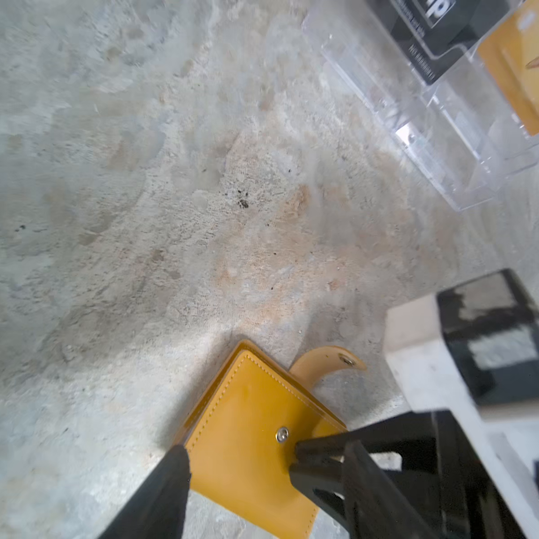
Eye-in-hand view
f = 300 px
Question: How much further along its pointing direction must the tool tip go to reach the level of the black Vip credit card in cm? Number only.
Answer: 16.8

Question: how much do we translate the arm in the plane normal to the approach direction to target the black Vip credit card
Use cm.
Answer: right by 10.2, then up by 13.5

